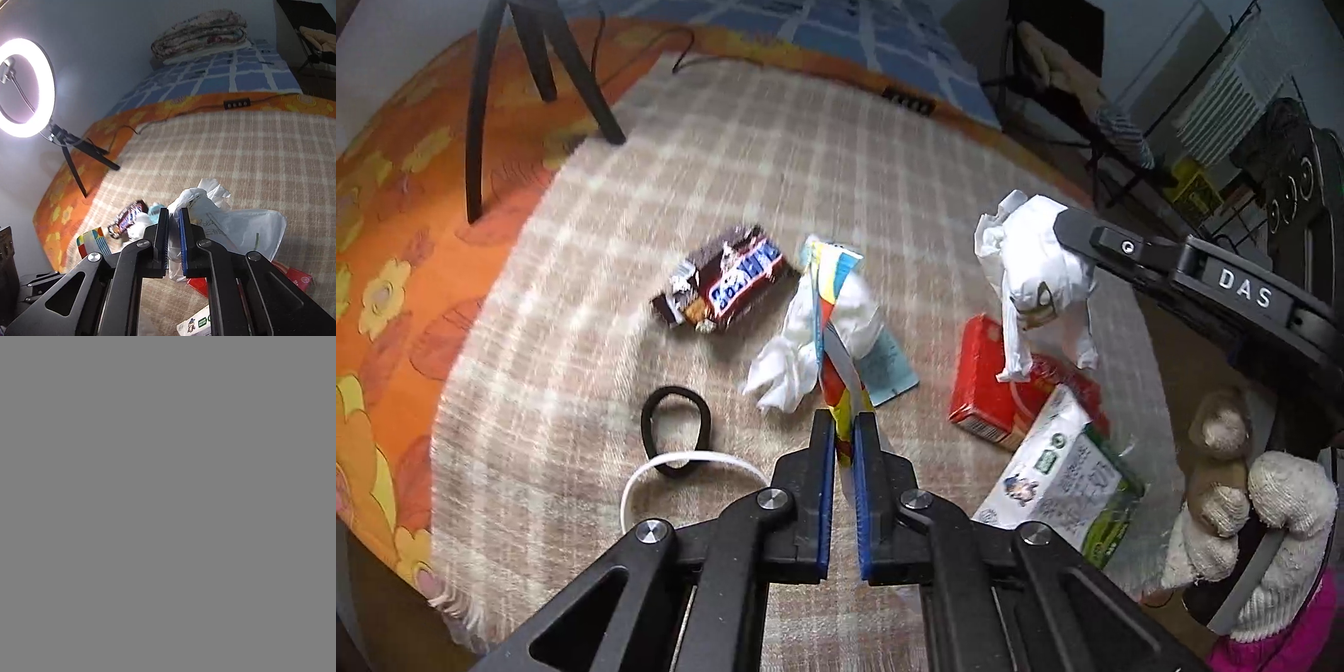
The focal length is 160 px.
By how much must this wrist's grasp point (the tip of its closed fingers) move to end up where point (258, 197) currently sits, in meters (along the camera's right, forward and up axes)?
(0.123, 0.070, -0.002)

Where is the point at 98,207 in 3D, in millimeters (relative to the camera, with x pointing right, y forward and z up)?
(-159, 333, -88)

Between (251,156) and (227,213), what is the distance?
163 millimetres

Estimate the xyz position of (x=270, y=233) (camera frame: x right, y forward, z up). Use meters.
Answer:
(0.093, 0.114, -0.059)

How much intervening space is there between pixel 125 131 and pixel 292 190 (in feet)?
1.646

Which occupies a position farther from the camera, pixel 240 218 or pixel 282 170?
pixel 282 170

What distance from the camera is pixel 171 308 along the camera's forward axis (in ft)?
0.488

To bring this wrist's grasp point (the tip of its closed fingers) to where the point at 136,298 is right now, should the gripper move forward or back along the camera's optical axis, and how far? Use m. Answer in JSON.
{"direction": "back", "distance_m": 0.085}

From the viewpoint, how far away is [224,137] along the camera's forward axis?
0.971 feet

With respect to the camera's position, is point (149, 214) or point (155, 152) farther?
point (155, 152)

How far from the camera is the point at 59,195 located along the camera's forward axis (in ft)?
1.632

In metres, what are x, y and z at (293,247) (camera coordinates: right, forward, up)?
(0.155, 0.133, -0.098)

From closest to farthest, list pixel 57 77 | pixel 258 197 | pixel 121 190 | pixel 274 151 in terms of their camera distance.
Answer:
pixel 258 197 < pixel 274 151 < pixel 121 190 < pixel 57 77

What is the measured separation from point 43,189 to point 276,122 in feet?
3.064

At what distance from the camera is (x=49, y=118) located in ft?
0.899

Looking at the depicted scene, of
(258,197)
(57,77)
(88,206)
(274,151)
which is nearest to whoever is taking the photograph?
(258,197)

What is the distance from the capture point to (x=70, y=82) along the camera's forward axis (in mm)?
669

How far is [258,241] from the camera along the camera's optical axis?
113mm

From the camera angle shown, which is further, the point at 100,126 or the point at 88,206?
the point at 100,126

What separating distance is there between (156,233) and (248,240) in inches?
3.26

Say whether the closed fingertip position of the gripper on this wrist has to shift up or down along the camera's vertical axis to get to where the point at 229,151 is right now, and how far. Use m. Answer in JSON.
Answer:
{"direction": "up", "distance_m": 0.070}

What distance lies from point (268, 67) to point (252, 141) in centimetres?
49.5

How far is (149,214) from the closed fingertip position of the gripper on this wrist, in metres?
0.125

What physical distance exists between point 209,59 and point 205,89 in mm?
493

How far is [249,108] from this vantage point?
32.7 cm

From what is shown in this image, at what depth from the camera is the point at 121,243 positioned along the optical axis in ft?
0.807

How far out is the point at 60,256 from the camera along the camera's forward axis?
30.1cm
